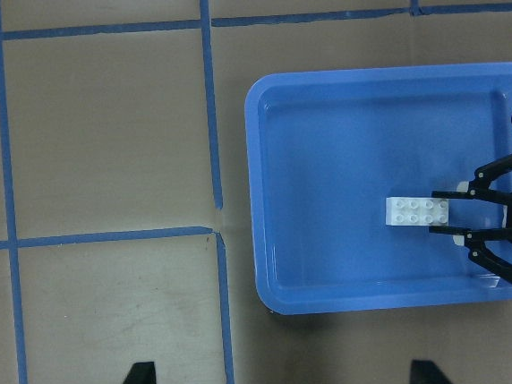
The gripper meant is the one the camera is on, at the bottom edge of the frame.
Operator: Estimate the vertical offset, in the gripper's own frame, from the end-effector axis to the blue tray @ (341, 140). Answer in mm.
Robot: up by 109 millimeters
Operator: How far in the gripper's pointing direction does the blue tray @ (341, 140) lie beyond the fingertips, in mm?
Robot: 346 millimeters
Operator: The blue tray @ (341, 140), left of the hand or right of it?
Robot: right
